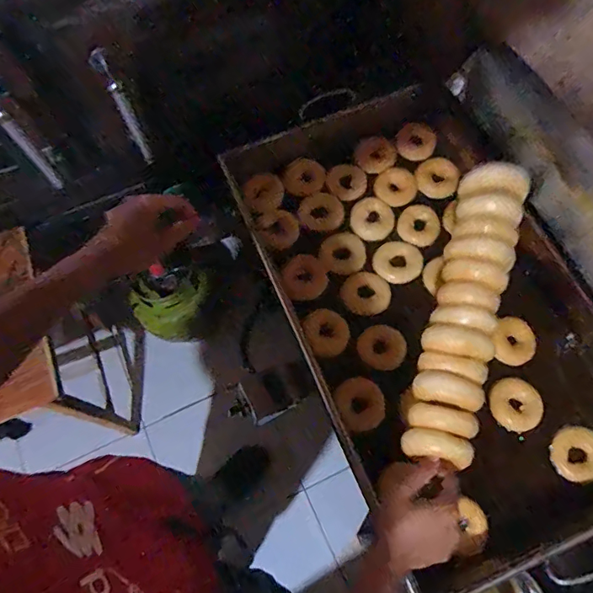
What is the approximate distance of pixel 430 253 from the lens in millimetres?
940

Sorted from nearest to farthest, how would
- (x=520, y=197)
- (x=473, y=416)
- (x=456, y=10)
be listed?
1. (x=473, y=416)
2. (x=520, y=197)
3. (x=456, y=10)

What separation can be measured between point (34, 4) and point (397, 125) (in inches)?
27.71

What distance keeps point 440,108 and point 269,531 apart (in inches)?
49.94

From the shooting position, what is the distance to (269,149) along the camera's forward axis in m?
1.02

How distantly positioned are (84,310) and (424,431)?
4.353ft

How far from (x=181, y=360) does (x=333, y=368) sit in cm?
87.1

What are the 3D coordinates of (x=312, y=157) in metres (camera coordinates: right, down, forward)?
(0.034, -0.305, 1.046)

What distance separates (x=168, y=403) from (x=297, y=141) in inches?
40.30

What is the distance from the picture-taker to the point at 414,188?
997 millimetres

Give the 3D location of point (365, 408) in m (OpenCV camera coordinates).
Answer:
(0.121, 0.194, 0.828)

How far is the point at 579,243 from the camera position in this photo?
889 mm

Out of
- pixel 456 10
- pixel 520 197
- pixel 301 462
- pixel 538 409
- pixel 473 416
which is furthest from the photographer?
pixel 301 462

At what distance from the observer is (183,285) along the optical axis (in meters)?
1.44

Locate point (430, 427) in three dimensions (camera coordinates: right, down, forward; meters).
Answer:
(0.174, 0.170, 0.616)

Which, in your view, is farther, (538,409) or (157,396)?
(157,396)

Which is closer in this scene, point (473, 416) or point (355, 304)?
point (473, 416)

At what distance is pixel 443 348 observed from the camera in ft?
2.10

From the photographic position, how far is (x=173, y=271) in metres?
1.42

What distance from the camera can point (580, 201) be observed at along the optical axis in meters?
0.87

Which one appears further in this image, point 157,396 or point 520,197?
point 157,396

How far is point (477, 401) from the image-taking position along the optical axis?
62.3cm
